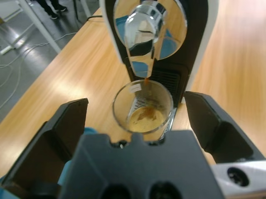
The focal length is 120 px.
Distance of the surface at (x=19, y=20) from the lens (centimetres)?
235.4 centimetres.
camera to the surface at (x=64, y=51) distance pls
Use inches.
15.9 inches.
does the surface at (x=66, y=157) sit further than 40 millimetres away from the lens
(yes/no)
Yes.
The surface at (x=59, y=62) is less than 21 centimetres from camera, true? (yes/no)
No.
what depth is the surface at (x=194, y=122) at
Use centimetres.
10.0 centimetres.
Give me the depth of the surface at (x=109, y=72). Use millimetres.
327 millimetres.
